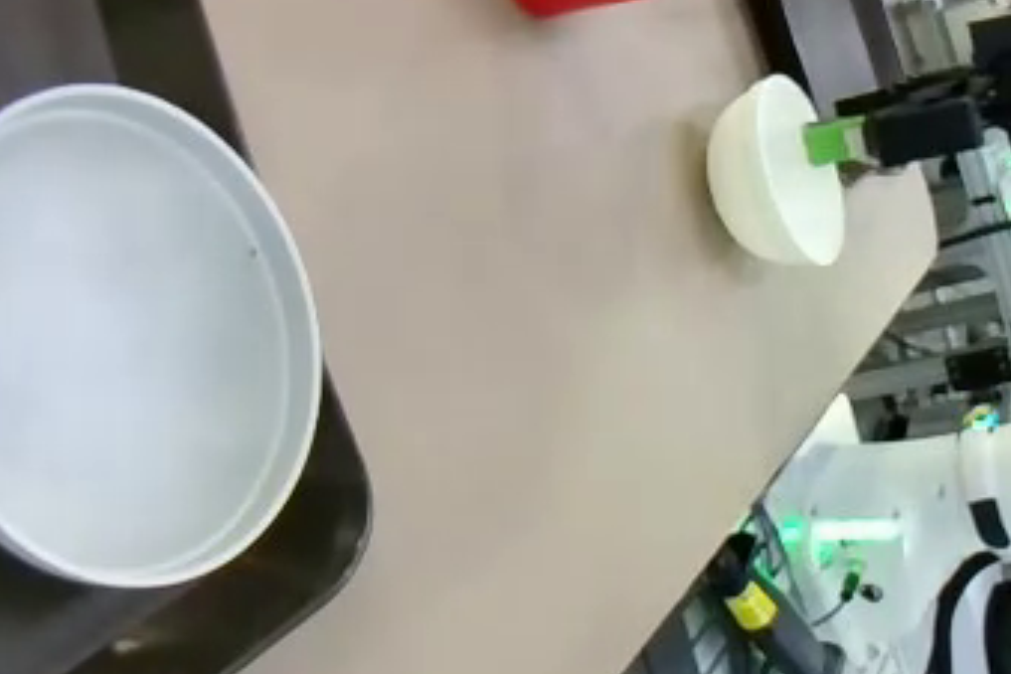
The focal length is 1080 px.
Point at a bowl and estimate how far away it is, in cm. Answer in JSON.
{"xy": [785, 210], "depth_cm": 61.3}
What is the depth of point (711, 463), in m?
0.597
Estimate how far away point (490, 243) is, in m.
0.457
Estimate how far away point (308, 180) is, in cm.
36.6
